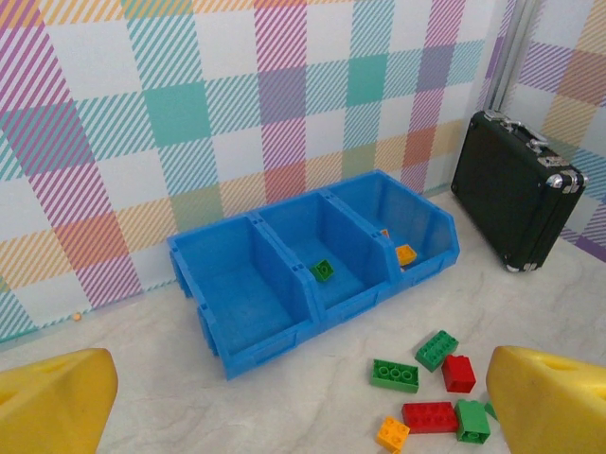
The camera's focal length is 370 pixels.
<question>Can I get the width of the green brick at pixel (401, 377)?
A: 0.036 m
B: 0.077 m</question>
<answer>A</answer>
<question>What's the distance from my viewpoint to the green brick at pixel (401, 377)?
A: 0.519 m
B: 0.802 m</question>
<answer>A</answer>
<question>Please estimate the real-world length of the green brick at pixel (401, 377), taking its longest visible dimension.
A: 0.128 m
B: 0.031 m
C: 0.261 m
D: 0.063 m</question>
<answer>D</answer>
